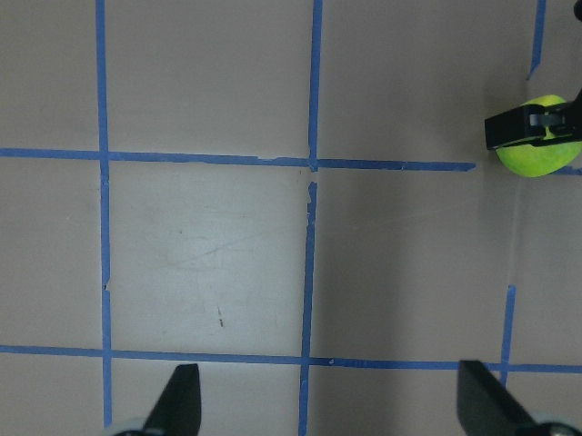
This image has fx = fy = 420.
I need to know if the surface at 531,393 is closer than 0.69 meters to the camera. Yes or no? Yes.
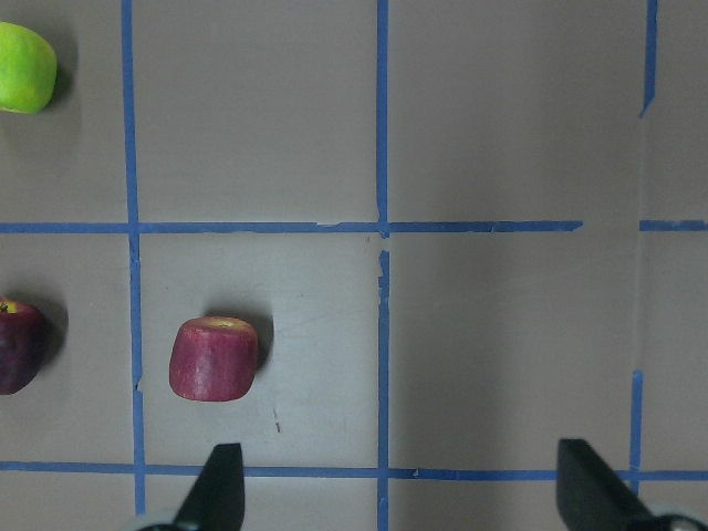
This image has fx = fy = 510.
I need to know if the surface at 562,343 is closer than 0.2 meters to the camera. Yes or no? No.
